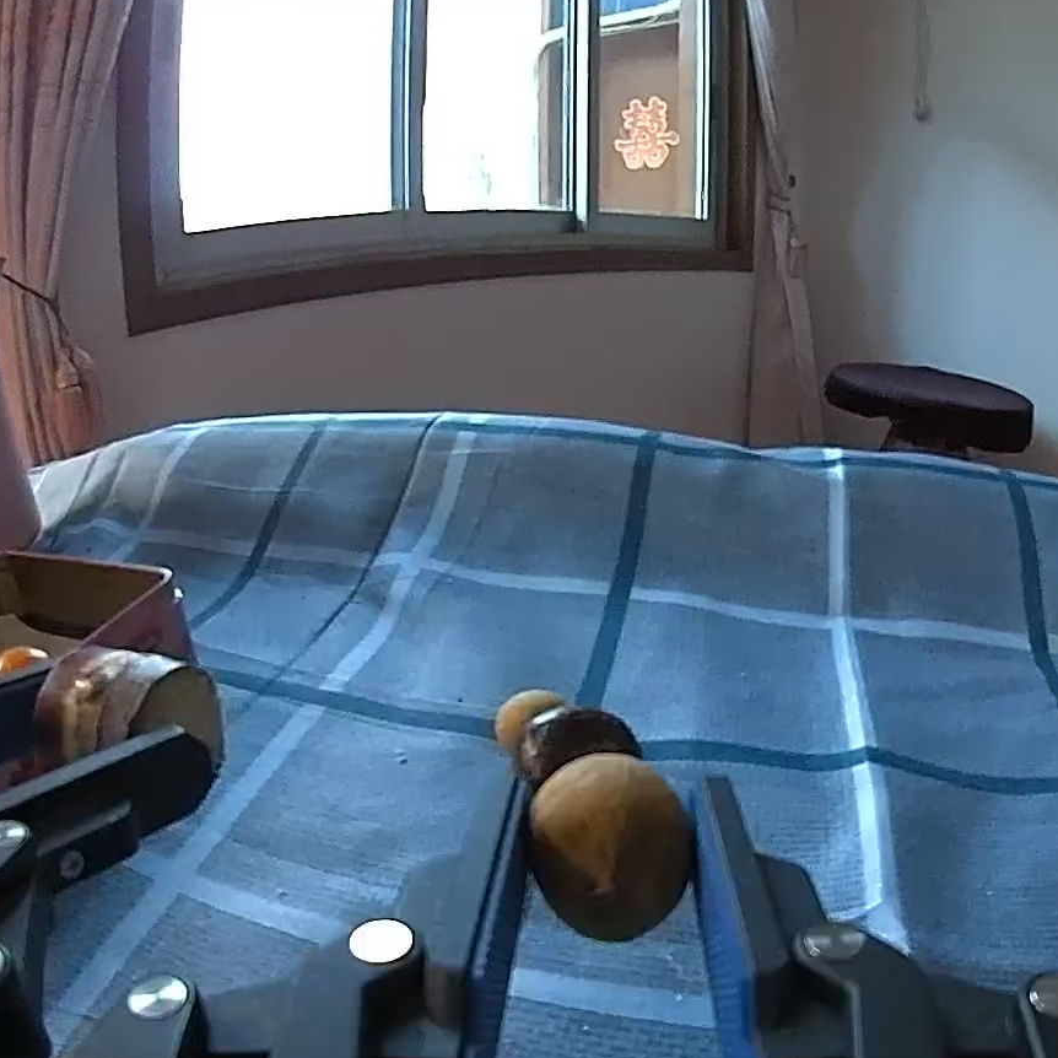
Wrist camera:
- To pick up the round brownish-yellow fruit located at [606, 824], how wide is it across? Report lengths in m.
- about 0.025 metres
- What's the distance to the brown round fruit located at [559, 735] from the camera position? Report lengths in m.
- about 0.233 metres
